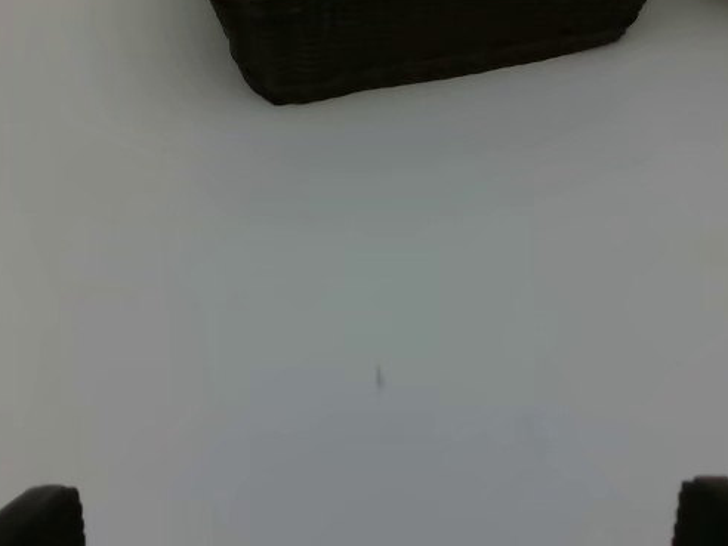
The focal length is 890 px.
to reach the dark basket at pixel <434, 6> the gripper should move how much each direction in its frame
Shift 4.1 centimeters right, 2.9 centimeters up and 38.8 centimeters forward.
